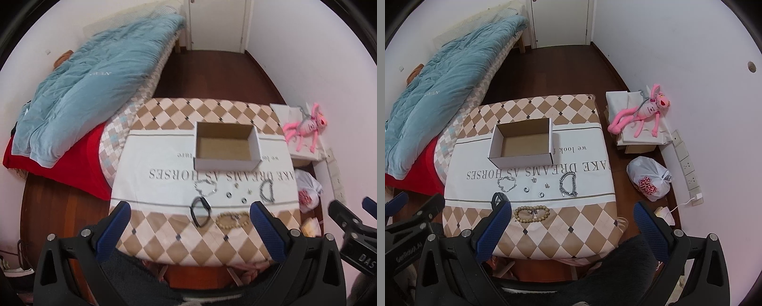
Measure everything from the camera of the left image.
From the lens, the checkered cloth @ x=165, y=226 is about 34 cm away.
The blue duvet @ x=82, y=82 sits 38 cm from the camera.
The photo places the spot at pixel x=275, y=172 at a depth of 40 cm.
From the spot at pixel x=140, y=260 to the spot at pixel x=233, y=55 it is 247 cm.
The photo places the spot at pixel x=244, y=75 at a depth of 142 cm.
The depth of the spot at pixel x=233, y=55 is 171 cm.
